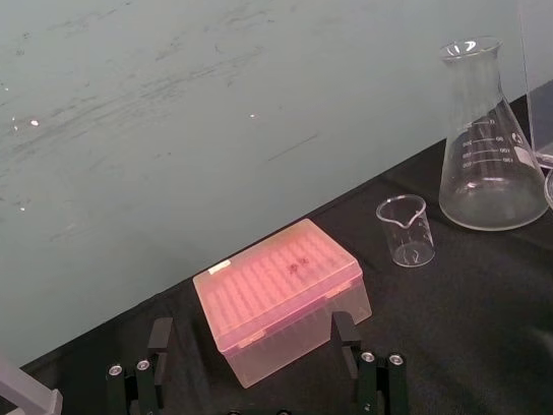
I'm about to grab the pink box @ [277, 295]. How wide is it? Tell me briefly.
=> The pink box @ [277, 295] measures 11.3 centimetres across.
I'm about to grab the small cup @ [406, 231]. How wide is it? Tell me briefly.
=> The small cup @ [406, 231] measures 3.4 centimetres across.
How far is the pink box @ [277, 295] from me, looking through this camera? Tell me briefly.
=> The pink box @ [277, 295] is at a depth of 29.5 centimetres.
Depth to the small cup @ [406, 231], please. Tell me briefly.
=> The small cup @ [406, 231] has a depth from the camera of 31.4 centimetres.
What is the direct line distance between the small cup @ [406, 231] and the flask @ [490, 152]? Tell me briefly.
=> The direct distance between the small cup @ [406, 231] and the flask @ [490, 152] works out to 8.8 centimetres.
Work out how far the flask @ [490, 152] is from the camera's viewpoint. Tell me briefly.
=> The flask @ [490, 152] sits 30.6 centimetres from the camera.
